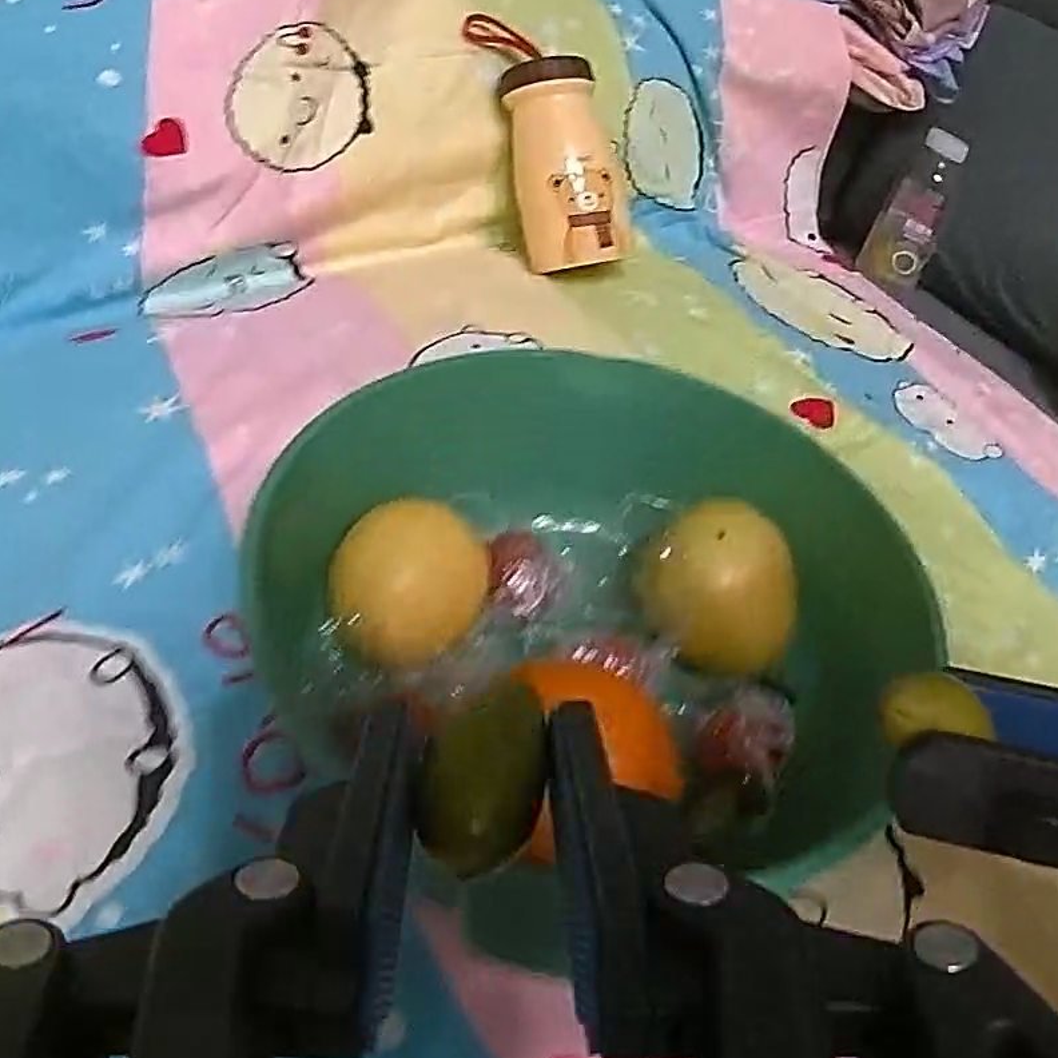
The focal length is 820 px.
Prompt: With only the camera's flash lighting them and equally reflective surfaces, which should I tell someone will look dimmer, the yellow bottle @ 573,210 or the yellow-green fruit @ 410,565?
Response: the yellow bottle

Prompt: A list sorted from nearest to farthest from the camera puts the yellow bottle @ 573,210 before the yellow-green fruit @ 410,565. Is that order correct or wrong?
Response: wrong

